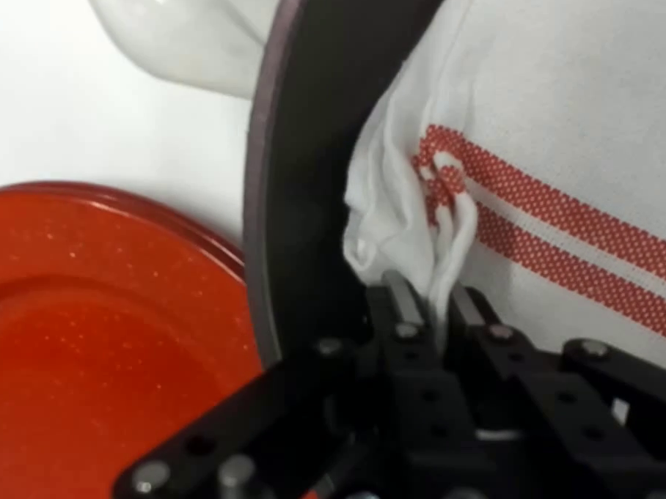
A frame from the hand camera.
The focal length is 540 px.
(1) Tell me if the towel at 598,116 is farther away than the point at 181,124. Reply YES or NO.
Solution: NO
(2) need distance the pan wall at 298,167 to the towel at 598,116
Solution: Approx. 9.3 centimeters
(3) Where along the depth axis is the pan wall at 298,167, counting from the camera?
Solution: Approx. 16.2 centimeters
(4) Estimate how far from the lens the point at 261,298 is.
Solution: Approx. 15.9 centimeters
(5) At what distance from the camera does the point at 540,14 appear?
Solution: Approx. 16.6 centimeters
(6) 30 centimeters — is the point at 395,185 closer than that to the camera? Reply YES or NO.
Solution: YES
